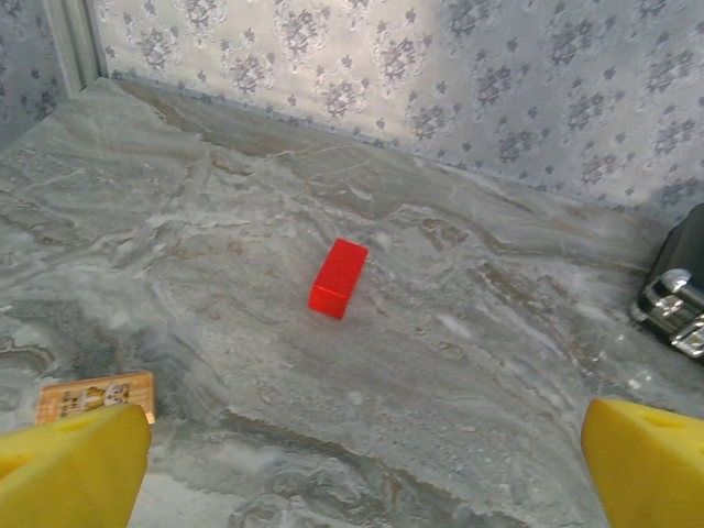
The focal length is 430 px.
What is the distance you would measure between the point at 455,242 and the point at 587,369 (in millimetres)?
168

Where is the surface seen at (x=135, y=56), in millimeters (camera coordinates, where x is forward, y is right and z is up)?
(531, -275, 259)

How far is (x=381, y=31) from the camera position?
0.477 m

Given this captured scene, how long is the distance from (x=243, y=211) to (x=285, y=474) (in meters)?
0.241

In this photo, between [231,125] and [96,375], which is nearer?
[96,375]

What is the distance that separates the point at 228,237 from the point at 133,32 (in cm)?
32.2

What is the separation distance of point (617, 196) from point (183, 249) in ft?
1.812

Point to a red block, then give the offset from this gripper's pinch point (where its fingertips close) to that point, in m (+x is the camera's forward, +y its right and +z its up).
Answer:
[338, 278], offset (0.247, -0.016, 0.024)

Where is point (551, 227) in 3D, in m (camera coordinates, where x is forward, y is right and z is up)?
(0.504, 0.228, 0.044)

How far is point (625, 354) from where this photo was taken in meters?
0.390

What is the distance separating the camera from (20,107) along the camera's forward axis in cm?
46.4

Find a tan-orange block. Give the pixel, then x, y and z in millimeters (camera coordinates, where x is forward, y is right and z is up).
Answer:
(97, 397), at (253, -154, -79)

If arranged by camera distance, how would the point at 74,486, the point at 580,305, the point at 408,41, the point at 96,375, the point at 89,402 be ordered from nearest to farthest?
1. the point at 74,486
2. the point at 89,402
3. the point at 96,375
4. the point at 580,305
5. the point at 408,41

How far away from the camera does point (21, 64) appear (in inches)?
17.86

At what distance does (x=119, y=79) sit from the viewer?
51.8 centimetres

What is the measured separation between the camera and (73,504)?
7.2cm

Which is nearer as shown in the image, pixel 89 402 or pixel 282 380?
pixel 89 402

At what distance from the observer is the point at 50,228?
0.348m

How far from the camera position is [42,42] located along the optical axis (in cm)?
47.4
